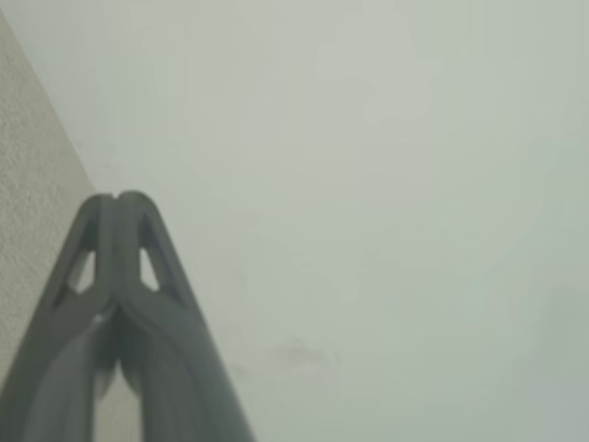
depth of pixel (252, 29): 594 mm
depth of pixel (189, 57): 602 mm
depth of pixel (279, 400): 1008 mm
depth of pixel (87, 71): 592 mm
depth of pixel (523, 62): 673 mm
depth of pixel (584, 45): 671 mm
